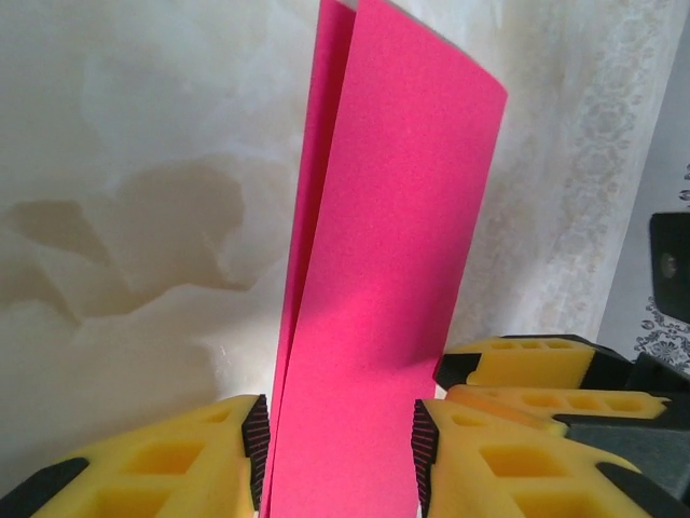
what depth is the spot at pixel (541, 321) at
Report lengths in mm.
304

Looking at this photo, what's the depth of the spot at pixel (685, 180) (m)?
0.543

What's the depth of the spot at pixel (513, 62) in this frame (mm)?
170

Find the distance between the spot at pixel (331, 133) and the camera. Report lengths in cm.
10.4

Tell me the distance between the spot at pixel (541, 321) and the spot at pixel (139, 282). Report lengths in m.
0.294

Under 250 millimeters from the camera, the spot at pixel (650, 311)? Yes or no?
no

